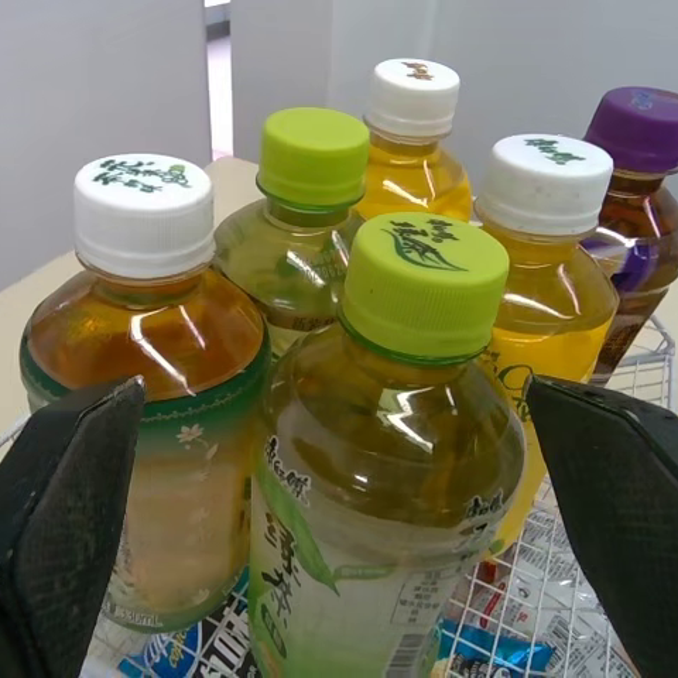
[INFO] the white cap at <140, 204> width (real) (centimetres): 3
